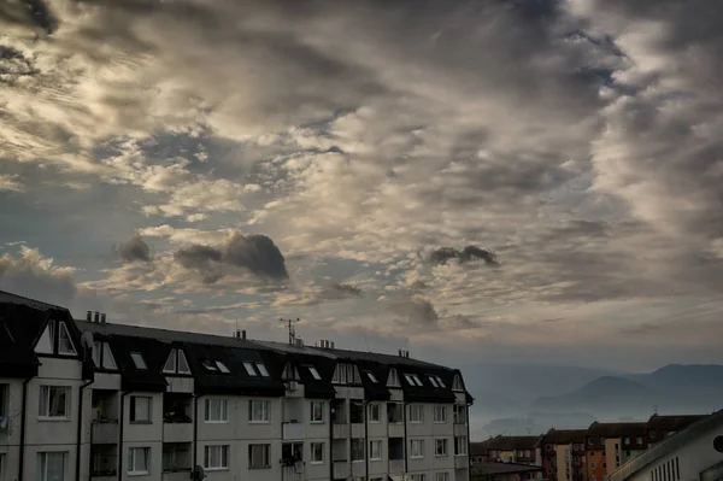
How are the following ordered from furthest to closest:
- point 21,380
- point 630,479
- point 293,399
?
point 293,399, point 21,380, point 630,479

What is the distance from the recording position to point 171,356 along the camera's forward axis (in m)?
65.9

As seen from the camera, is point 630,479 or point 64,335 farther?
point 64,335

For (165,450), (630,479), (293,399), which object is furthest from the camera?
(293,399)

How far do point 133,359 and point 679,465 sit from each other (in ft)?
131

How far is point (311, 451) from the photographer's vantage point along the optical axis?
78.1 metres

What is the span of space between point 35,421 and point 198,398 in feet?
51.7

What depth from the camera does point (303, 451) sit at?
77000mm

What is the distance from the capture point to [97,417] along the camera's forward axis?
2355 inches

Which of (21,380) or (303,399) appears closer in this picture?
(21,380)

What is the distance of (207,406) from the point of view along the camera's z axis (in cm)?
6869

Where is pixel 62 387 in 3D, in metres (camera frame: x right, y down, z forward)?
(-18.92, 9.29, 55.78)

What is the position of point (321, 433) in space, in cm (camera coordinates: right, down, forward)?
(-364, 1739, 7962)

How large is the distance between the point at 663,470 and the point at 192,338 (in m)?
48.2

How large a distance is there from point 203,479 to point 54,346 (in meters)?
17.5

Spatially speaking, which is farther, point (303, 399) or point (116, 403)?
point (303, 399)

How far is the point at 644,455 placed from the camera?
36.6 meters

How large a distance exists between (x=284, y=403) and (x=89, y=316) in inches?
726

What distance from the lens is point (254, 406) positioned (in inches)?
2889

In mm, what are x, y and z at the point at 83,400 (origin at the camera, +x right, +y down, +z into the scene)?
(-18026, 10401, 57281)

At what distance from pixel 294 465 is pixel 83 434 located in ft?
76.1

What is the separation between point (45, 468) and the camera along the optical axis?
177ft

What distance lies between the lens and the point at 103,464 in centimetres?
5988
